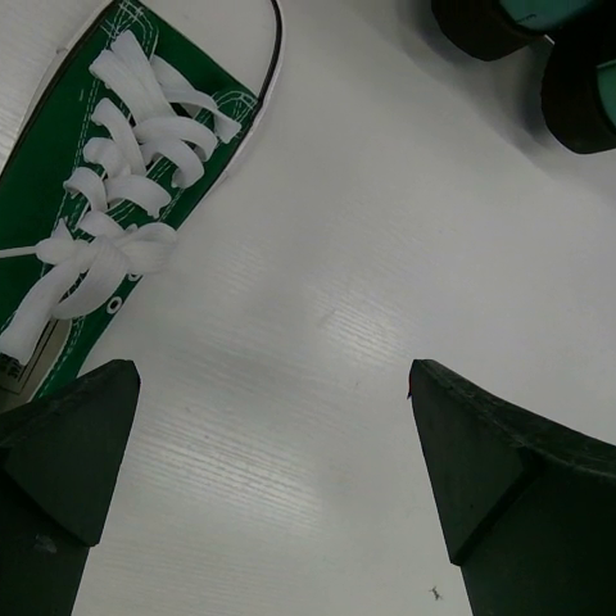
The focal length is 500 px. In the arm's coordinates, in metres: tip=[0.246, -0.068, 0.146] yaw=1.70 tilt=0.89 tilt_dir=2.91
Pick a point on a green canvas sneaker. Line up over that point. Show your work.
Green canvas sneaker: pixel (139, 125)
Going straight down, the gripper lands at: (181, 328)
Offset right in the image ≈ -0.028 m
Offset up in the image ≈ 0.088 m
Image right, in the arm's axes = (cos(yaw), sin(yaw)) = (cos(1.70), sin(1.70)) = (-0.129, 0.992)
Image up, in the arm's axes = (-sin(yaw), cos(yaw)) = (-0.992, -0.129)
Move = offset right × image right + offset up × image up = -0.028 × (-0.129, 0.992) + 0.088 × (-0.992, -0.129) = (-0.084, -0.039) m
New position = tip + move = (0.246, -0.068) + (-0.084, -0.039) = (0.162, -0.107) m
Distance to move = √((-0.084)² + (-0.039)²) = 0.093 m
Lined up to begin with (within 0.02 m)? 0.093 ≥ 0.02, so no
